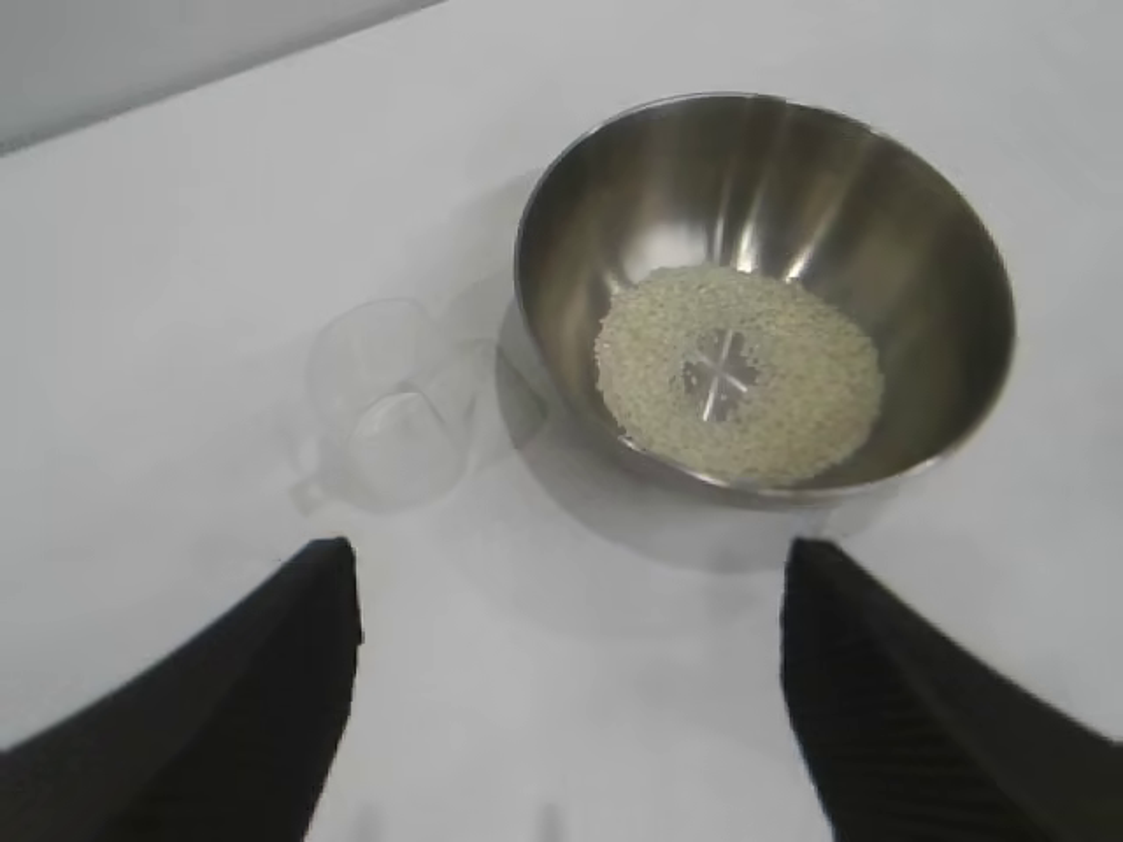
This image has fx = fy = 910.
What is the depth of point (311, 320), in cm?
46.2
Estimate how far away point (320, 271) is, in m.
0.48
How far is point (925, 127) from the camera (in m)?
0.57
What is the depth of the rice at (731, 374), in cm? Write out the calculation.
Real span ~ 14.2 cm
Opposite edges: (595, 344), (877, 407)
Apparent span = sqrt((877 - 595)**2 + (407 - 344)**2) = 289 px
Distance from the camera = focal length * real span / apparent span = 910 * 14.2 / 289 = 44.7 cm
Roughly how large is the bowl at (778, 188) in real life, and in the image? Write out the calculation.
Real span ~ 20.7 cm
Opposite edges: (518, 239), (1009, 365)
Apparent span = sqrt((1009 - 518)**2 + (365 - 239)**2) = 507 px
